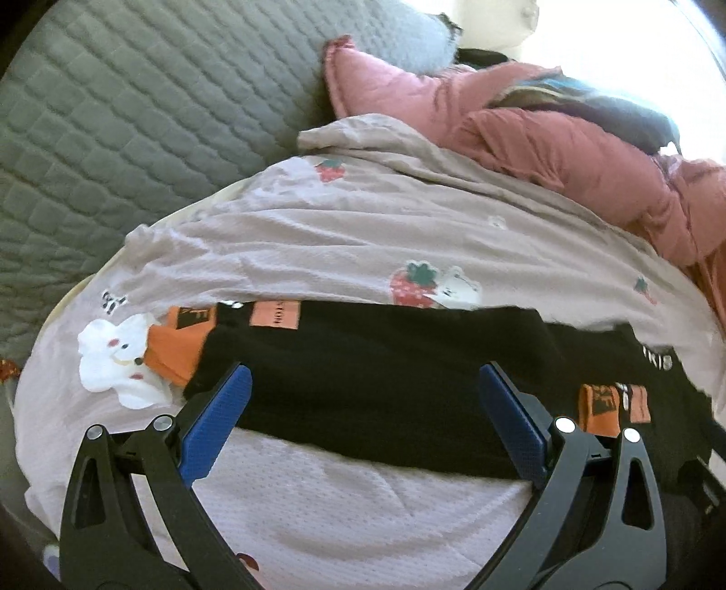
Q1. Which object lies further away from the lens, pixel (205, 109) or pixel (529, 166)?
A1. pixel (529, 166)

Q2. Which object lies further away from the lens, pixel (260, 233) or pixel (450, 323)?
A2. pixel (260, 233)

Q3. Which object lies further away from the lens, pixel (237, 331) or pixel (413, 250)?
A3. pixel (413, 250)

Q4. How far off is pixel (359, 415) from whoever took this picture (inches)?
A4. 6.8 inches

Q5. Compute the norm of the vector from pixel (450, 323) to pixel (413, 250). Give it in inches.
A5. 4.0 inches

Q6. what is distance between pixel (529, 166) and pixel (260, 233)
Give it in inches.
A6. 17.1 inches

